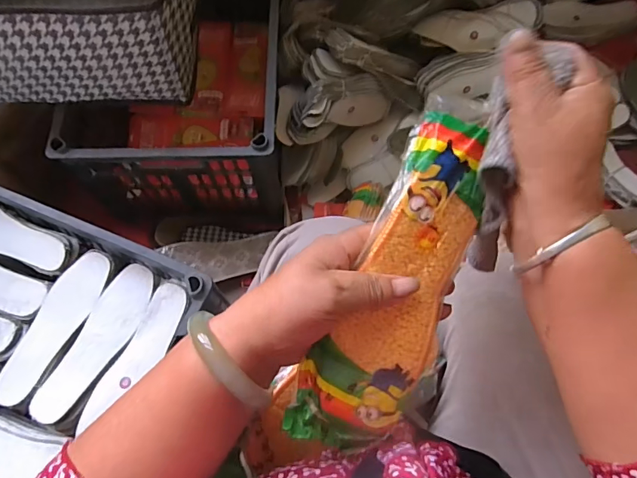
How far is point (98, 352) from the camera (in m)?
0.612
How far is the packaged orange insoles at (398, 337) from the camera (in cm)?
29.9
